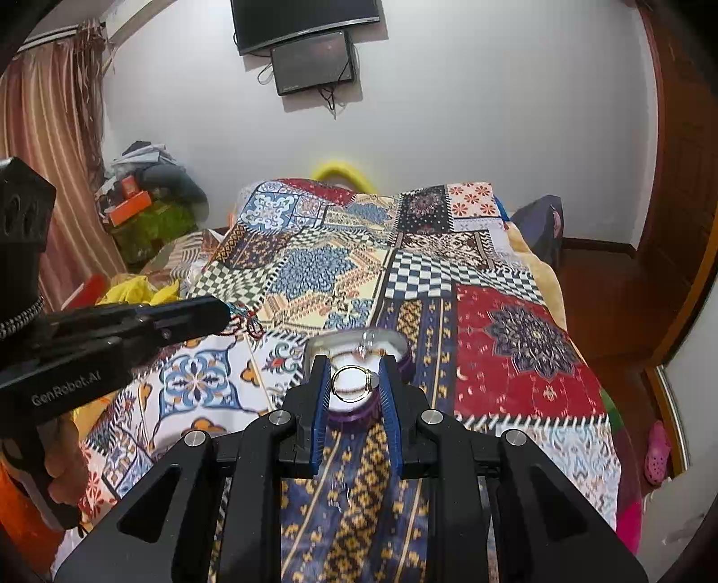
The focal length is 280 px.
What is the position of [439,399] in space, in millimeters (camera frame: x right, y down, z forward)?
(75, 87, 215)

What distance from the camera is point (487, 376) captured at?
0.220 metres

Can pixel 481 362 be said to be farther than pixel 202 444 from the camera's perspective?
Yes

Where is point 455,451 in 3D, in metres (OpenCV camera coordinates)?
(0.028, 0.042, 0.063)

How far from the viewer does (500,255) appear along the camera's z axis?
0.512m

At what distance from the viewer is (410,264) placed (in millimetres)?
389

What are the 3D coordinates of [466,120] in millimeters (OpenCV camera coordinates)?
(569, -866, 1074)

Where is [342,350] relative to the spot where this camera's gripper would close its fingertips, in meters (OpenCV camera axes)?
(-0.009, 0.015, 0.135)

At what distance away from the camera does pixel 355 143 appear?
126.7 centimetres

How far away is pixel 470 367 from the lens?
0.767 ft

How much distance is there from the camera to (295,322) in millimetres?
338

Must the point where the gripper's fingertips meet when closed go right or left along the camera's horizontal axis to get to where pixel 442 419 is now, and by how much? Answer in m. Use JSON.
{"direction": "right", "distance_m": 0.027}

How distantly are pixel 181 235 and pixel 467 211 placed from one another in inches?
66.51

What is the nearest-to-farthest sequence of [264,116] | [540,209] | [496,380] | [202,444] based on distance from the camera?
1. [202,444]
2. [496,380]
3. [540,209]
4. [264,116]

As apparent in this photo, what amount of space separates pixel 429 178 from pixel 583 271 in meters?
1.071

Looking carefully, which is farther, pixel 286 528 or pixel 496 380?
pixel 496 380

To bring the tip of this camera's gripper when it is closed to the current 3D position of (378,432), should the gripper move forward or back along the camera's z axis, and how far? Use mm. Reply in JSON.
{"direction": "forward", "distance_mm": 75}

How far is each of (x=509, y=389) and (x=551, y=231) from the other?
1259mm

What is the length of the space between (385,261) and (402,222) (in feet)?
1.108

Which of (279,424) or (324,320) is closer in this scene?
(279,424)

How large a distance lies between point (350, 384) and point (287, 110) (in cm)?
146.1

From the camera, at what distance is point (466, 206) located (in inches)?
25.43

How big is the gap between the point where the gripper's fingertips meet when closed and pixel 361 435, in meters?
0.108

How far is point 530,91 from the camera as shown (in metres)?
0.869

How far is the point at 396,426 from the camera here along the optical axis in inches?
3.09

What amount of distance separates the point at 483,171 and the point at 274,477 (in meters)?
1.533

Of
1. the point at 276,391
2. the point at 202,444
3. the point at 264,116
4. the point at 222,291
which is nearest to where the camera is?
the point at 202,444
